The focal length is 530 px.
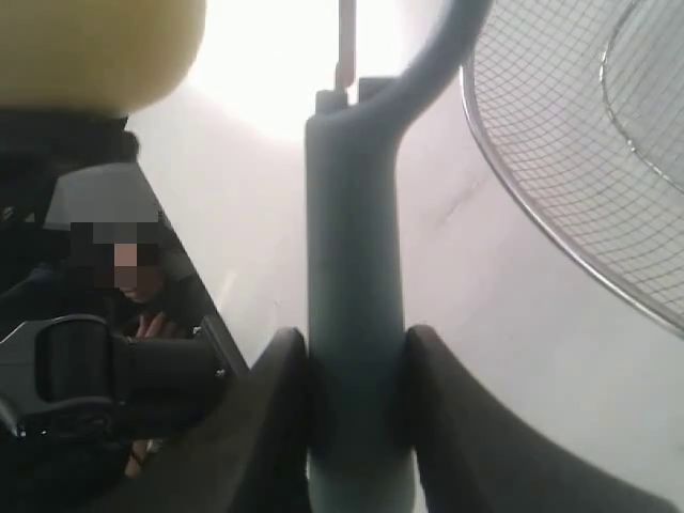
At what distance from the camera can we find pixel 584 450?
260mm

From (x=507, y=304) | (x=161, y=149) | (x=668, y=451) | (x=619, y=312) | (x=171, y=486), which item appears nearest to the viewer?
(x=171, y=486)

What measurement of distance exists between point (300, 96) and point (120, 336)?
29.0cm

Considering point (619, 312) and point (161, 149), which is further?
point (161, 149)

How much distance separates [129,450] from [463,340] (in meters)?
0.361

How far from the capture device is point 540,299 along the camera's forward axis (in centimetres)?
29.4

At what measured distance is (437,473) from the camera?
78mm

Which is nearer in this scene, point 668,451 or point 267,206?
point 668,451

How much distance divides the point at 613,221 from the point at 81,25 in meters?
0.258

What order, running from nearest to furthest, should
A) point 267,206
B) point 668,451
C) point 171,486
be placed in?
point 171,486, point 668,451, point 267,206

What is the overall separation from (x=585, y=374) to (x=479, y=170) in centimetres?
14.2

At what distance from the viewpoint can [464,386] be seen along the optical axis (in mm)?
86

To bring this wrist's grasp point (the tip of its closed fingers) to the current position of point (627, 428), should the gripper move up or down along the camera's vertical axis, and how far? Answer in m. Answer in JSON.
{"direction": "down", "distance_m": 0.057}

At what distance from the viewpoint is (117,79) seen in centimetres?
10.3

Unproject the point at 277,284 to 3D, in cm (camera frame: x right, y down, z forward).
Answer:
(-6.0, 4.8, 49.9)

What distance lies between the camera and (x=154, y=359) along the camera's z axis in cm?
48.9

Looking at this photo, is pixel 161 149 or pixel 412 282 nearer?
pixel 412 282

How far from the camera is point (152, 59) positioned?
0.105 m

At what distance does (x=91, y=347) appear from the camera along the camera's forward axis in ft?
1.528

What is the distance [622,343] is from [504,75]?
6.43 inches

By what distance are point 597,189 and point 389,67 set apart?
21.6cm

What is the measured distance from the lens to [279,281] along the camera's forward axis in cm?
49.7

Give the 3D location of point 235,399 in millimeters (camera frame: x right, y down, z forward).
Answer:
(-17, 26, 84)

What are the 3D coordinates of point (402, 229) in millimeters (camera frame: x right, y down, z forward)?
(46, -3, 389)

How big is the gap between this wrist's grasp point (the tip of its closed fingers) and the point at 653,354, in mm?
192

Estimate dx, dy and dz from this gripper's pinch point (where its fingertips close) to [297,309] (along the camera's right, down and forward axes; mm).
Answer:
(-40, 33, 346)

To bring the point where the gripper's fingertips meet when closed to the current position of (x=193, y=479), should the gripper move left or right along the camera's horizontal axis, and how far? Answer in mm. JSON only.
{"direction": "left", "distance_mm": 19}
